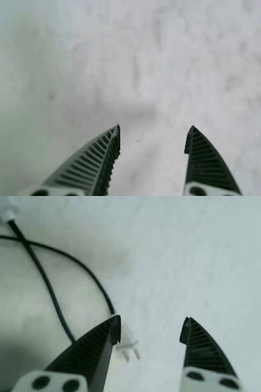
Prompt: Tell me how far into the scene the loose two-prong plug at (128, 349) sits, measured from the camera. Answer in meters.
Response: 0.198 meters or so.

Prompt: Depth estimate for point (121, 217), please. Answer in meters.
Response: Depth: 0.181 meters.

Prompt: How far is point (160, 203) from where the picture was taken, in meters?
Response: Roughly 0.189 meters from the viewpoint.

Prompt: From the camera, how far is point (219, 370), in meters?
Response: It's about 0.079 meters away.

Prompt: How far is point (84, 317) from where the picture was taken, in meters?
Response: That's 0.185 meters.

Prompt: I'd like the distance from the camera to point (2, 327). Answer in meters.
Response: Close to 0.168 meters.

